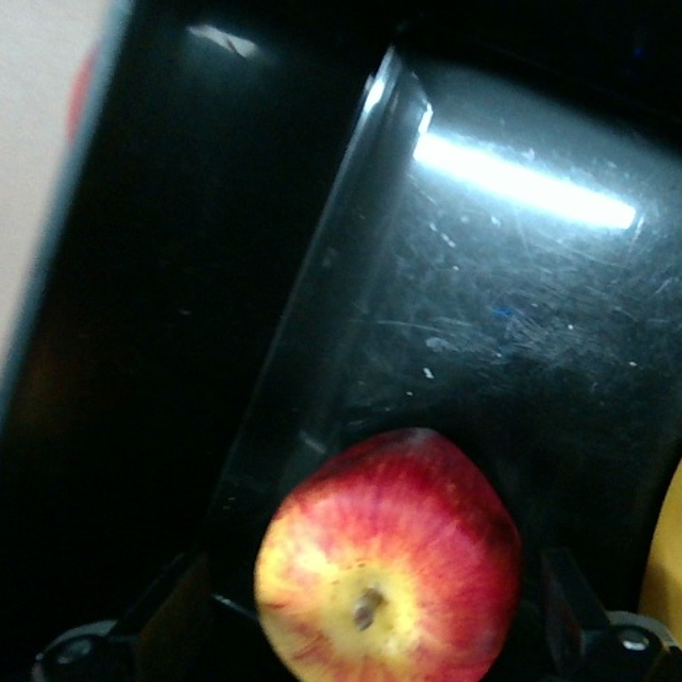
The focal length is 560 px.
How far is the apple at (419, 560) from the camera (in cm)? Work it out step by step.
Actual size ≈ 6.6 cm
Edge pixels: (257, 560), (519, 560)
Size in pixels = 519 - 257 = 262 px
Distance from the camera = focal length * actual size / size in pixels = 560 * 6.6 / 262 = 14.1 cm
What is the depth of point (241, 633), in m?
0.20
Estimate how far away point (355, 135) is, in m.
0.18
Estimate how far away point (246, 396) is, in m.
0.20
